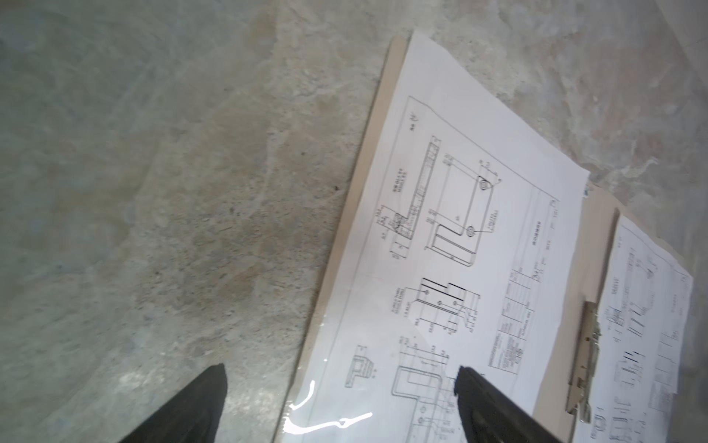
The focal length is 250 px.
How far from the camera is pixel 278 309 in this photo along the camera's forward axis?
13.4cm

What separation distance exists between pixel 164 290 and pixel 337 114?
0.407 ft

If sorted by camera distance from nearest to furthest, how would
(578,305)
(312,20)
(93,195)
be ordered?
1. (93,195)
2. (312,20)
3. (578,305)

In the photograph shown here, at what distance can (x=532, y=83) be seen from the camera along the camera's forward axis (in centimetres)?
20.8

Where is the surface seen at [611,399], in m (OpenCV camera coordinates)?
(0.288, 0.164, 0.262)

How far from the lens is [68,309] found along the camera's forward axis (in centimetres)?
10.2

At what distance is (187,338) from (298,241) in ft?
0.22

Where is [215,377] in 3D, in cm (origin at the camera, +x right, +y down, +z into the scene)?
(-4.3, 4.4, 8.2)

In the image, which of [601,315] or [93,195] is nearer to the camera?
[93,195]

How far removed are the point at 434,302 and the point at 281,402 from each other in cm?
11.2

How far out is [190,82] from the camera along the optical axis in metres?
0.12

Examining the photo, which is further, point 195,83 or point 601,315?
point 601,315

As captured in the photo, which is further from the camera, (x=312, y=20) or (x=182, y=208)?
(x=312, y=20)

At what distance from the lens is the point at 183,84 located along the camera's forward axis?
4.58 inches

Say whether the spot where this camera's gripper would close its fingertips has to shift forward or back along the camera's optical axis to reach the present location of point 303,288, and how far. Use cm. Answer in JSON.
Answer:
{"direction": "forward", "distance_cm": 4.4}

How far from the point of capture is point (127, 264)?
109 millimetres

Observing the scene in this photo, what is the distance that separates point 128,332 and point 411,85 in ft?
0.66

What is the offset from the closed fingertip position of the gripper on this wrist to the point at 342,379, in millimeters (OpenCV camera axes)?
(0, 30, 53)

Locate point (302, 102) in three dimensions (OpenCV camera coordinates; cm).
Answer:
(-2.3, -6.9, 13.7)

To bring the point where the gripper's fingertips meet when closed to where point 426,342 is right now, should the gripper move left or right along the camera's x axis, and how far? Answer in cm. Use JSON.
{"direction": "right", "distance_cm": 5.8}

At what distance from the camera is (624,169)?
266 millimetres

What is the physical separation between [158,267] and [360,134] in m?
0.12

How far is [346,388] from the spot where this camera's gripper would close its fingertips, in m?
0.06

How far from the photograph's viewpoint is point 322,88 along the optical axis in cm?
14.1

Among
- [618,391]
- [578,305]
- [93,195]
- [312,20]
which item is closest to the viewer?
[93,195]

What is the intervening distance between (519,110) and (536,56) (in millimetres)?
53

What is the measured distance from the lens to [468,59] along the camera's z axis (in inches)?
7.14
